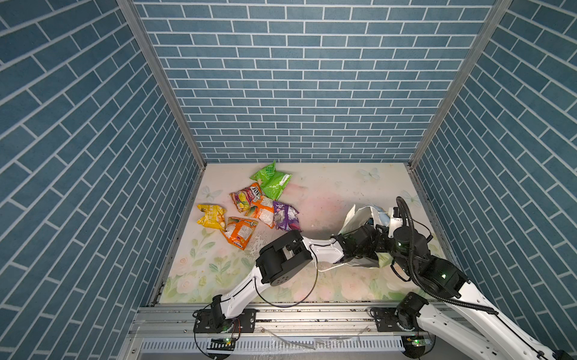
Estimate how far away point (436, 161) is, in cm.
108.4
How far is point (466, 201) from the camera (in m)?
0.88
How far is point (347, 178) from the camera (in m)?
1.19
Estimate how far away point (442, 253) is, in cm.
91.3
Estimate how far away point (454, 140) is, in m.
0.95
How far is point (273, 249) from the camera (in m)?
0.58
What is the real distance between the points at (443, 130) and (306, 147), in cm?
65.9
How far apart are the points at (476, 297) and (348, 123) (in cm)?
82.9
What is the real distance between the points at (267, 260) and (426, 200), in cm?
95.1
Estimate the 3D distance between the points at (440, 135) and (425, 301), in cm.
76.9
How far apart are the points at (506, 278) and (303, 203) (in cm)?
77.4
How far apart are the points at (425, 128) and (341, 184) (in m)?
0.50
